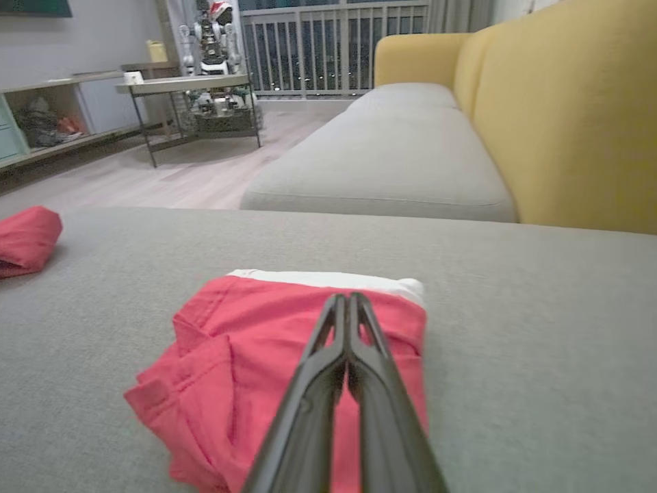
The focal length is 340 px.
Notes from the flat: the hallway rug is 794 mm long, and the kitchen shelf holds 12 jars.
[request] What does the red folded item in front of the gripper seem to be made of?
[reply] Fabric
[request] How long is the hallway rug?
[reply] The hallway rug is 794 mm long.
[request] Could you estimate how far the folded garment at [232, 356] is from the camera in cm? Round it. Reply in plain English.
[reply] Depth: 18 centimeters.
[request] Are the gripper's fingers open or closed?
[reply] Closed, tips together
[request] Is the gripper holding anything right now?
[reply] No, the gripper doesn't seem to be holding anything.
